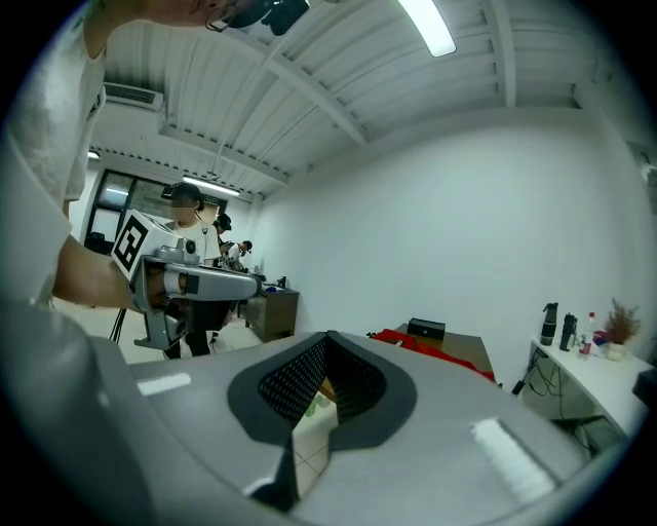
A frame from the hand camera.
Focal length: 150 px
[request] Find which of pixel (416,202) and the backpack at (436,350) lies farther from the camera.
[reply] My answer is pixel (416,202).
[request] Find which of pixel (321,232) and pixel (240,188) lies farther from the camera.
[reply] My answer is pixel (240,188).
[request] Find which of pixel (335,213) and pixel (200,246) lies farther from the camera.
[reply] My answer is pixel (335,213).
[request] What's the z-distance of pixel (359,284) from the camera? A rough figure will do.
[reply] Estimated at 5 feet.
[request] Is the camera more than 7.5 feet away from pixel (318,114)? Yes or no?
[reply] No.
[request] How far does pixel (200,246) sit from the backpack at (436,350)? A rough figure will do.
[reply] Looks like 4 feet.
